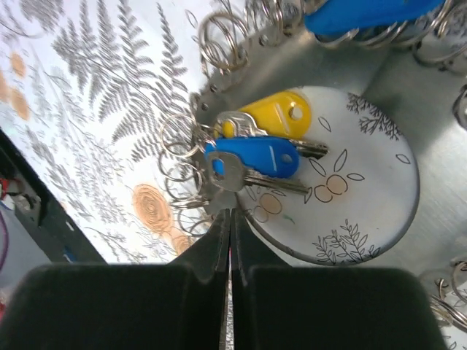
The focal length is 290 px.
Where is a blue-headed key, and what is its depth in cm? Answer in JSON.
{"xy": [271, 156], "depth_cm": 13.3}
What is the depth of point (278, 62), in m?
0.12
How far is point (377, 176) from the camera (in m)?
0.12
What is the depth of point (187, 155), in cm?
17.1
